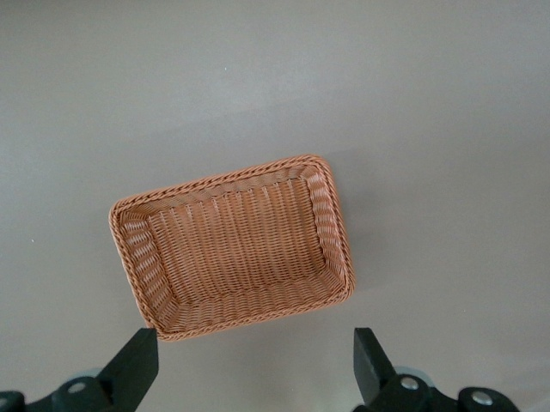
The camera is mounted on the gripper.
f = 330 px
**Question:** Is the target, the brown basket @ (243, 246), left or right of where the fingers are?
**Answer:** left

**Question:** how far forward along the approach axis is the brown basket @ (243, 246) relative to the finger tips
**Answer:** approx. 40.5 centimeters

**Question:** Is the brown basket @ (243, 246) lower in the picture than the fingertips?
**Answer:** no

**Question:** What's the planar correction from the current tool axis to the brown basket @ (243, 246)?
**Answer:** 4.9 centimeters to the left / 3.7 centimeters down

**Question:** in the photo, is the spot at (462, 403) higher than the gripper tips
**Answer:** no

